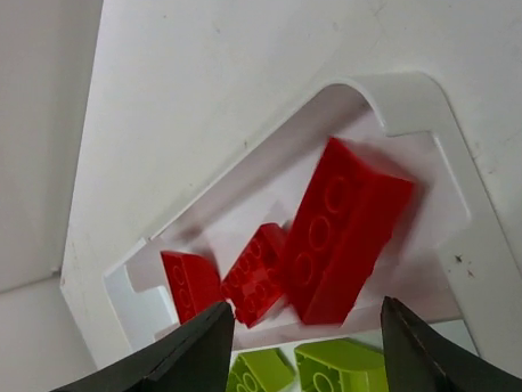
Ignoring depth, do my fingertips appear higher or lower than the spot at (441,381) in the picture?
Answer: In the picture, the fingertips appear higher than the spot at (441,381).
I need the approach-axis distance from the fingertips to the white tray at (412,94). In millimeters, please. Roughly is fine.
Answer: Approximately 41 mm.
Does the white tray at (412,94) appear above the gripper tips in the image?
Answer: Yes.
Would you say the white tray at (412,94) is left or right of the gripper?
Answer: The white tray at (412,94)? right.
